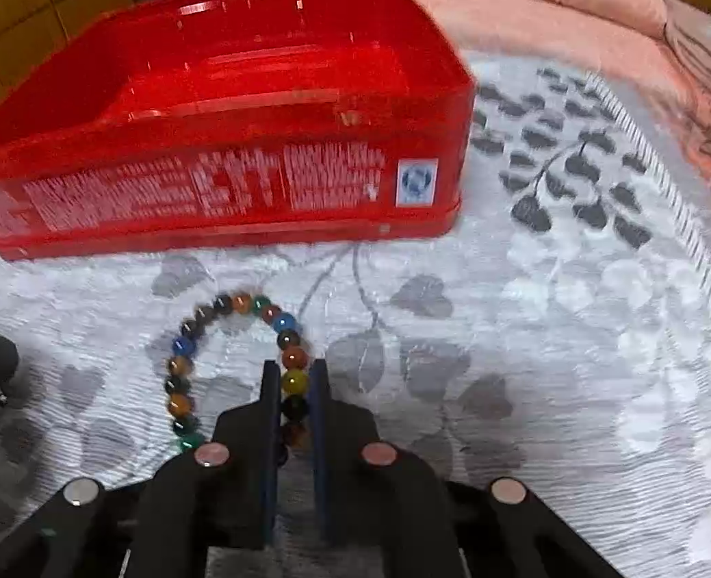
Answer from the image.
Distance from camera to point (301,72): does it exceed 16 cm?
Yes.
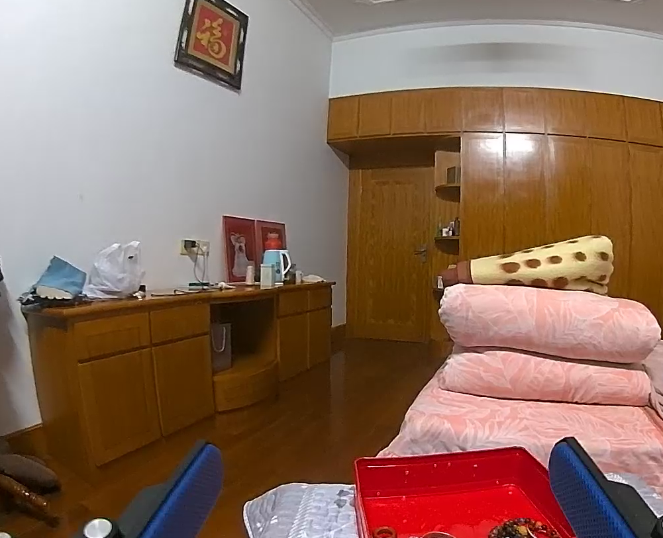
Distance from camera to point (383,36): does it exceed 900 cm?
No.
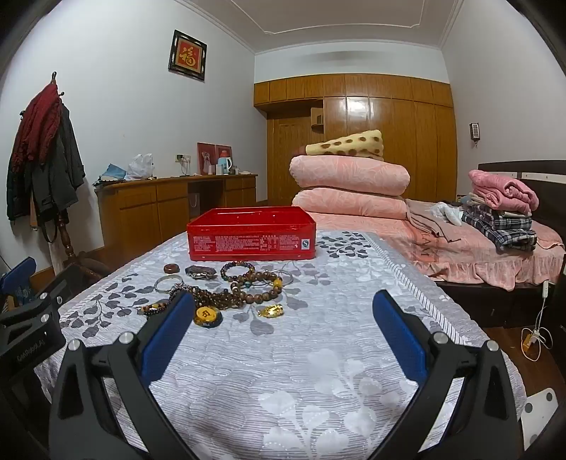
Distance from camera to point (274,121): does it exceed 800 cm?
No.
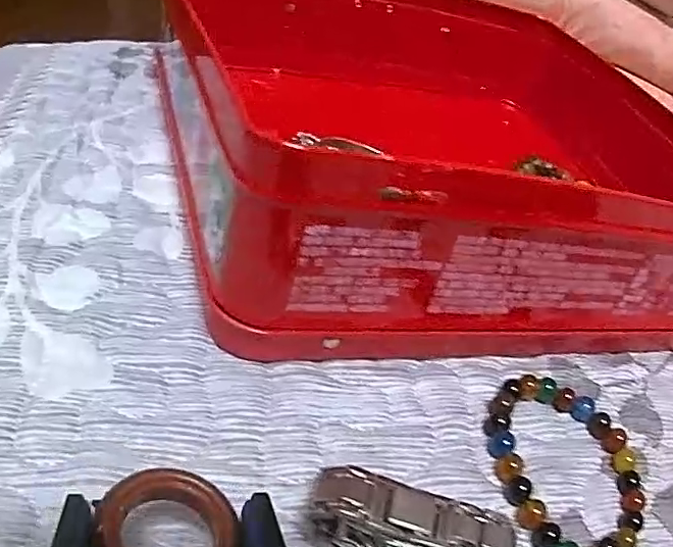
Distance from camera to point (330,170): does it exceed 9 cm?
Yes.
